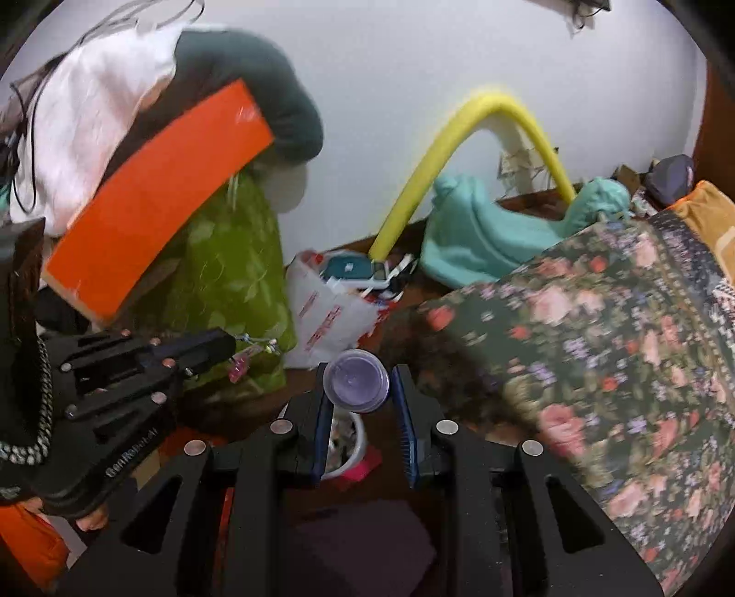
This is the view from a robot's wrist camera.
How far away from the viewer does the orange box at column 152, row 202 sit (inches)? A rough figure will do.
8 in.
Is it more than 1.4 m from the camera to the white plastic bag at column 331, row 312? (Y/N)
N.
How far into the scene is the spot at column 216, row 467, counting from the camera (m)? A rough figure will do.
0.06 m.
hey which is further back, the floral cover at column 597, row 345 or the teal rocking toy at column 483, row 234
The teal rocking toy.
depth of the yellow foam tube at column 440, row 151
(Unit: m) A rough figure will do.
0.70 m.
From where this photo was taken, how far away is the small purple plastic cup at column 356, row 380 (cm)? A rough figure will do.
10 cm.
